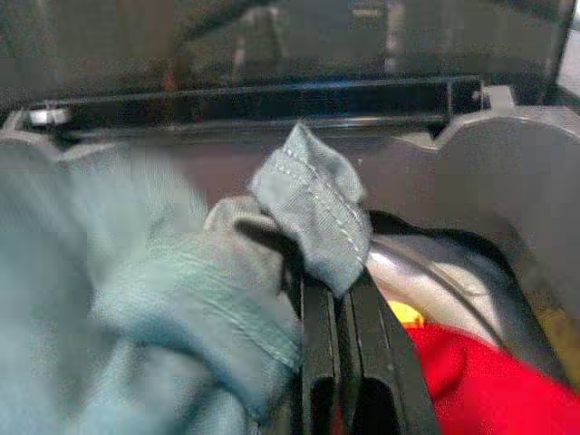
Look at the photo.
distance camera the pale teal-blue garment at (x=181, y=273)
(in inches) 2.9 in
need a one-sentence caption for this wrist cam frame A black gripper pinches a piece of pale blue-grey stitched cloth above a grey bin holding other items.
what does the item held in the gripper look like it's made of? woven fabric with visible stitching
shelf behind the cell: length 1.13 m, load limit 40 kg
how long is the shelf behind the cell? 1.13 m
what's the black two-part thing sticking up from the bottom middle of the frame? It's the gripper, with its two dark jaws closed on some cloth.
